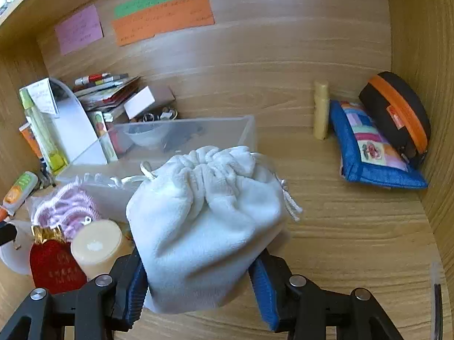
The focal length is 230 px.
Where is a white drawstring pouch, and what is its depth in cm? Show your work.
Position in the image: (210, 216)
Edge pixels: (135, 243), (287, 211)
Size in pixels = sqrt((287 - 135)**2 + (243 - 211)**2) = 155 px
Actual size ~ 6.3 cm
Depth = focal length * actual size / size in pixels = 230 * 6.3 / 155 = 9.3 cm
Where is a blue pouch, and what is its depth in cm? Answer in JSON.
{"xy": [371, 146], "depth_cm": 21.7}
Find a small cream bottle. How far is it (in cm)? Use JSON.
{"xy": [320, 109], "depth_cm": 31.7}
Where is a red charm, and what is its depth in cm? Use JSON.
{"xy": [54, 264], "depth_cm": 20.4}
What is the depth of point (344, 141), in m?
0.252
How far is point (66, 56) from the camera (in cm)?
43.6
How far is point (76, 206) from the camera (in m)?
0.256
